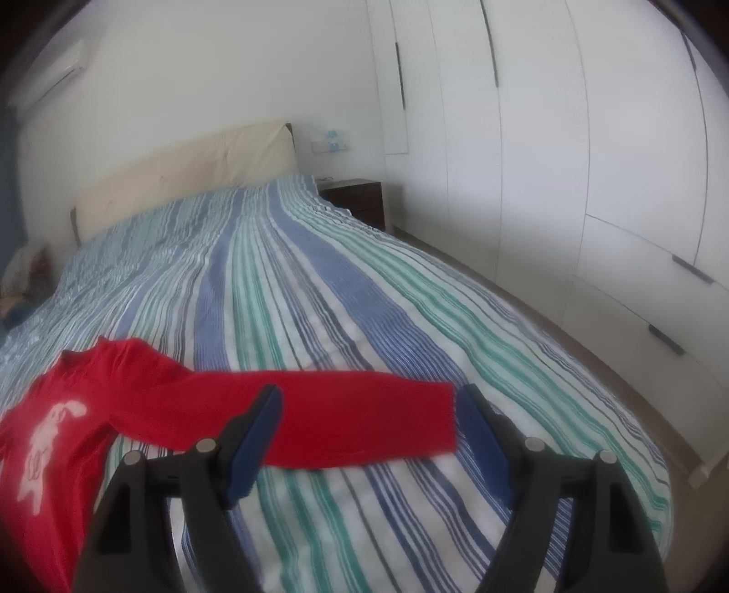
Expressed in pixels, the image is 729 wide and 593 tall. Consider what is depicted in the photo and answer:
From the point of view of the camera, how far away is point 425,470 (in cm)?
17.0

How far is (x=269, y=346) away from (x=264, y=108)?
1.796 metres

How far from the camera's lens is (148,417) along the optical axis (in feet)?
0.696

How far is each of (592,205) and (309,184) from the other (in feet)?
4.257

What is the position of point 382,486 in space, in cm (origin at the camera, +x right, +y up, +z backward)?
(0.9, -11.6, -16.4)

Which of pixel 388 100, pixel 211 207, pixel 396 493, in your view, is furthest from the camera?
pixel 388 100

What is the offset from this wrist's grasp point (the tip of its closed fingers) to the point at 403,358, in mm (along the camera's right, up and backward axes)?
(32, -5, -133)

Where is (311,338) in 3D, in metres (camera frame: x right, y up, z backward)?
(-0.063, -0.027, -0.304)

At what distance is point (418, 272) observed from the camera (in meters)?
0.383

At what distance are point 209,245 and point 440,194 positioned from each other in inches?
44.40

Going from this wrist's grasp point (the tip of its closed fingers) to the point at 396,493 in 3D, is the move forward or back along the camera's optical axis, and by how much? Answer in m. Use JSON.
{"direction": "forward", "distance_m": 0.029}

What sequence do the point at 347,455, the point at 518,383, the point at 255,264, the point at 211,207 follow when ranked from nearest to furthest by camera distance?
the point at 347,455 → the point at 518,383 → the point at 255,264 → the point at 211,207

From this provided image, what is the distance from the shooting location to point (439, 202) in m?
1.378

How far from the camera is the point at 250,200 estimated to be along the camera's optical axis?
123.1 cm

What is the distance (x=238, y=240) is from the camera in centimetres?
73.4

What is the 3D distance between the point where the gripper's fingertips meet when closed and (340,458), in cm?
9.1

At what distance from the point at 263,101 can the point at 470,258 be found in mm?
1594

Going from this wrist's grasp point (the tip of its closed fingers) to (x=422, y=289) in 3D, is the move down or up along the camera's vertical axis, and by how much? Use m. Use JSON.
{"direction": "up", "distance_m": 0.067}

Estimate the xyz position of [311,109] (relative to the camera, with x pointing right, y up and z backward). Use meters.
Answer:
(-0.376, 1.344, -1.467)

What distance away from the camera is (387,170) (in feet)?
6.035

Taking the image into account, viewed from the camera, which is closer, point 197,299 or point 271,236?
point 197,299

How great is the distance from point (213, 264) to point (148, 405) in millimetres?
423

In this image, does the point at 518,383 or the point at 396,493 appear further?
the point at 518,383

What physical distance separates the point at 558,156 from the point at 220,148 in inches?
65.67

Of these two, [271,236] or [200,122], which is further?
[200,122]

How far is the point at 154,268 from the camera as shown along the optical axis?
2.413ft

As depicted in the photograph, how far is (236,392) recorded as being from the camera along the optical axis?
0.249 meters
